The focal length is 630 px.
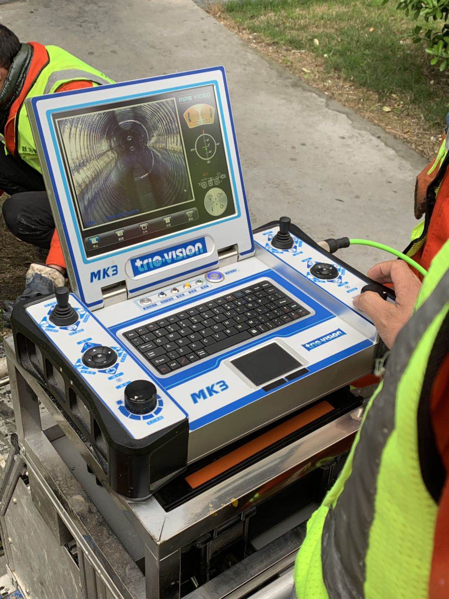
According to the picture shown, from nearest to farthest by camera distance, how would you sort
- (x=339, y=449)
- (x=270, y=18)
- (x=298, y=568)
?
(x=298, y=568) < (x=339, y=449) < (x=270, y=18)

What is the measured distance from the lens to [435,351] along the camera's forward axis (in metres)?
0.39

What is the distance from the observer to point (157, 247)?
3.37ft

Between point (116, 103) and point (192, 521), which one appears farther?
point (116, 103)

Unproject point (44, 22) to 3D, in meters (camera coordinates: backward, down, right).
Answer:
(-4.52, -1.98, -1.29)

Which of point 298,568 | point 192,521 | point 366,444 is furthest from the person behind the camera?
point 192,521

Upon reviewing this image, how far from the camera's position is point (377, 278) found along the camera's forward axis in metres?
1.13

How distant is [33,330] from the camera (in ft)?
2.90

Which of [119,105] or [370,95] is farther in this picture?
[370,95]

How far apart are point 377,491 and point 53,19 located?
16.0ft

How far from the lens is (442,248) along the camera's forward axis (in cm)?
42

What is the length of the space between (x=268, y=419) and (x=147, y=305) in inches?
11.0

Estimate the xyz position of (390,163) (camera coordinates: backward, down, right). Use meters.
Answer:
(-3.62, -0.78, 0.95)

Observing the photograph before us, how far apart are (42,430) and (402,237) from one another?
2307 millimetres

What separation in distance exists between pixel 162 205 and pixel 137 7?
15.0ft

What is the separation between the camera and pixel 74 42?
4.37m

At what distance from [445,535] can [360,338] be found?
582 millimetres

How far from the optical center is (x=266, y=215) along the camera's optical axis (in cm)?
311

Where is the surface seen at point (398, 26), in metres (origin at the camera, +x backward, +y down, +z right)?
(-5.13, -2.21, 1.41)

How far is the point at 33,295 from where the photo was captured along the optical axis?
1.21m

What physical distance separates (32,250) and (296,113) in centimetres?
209

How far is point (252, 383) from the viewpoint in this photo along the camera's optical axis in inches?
34.4

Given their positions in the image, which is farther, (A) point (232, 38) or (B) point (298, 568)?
(A) point (232, 38)
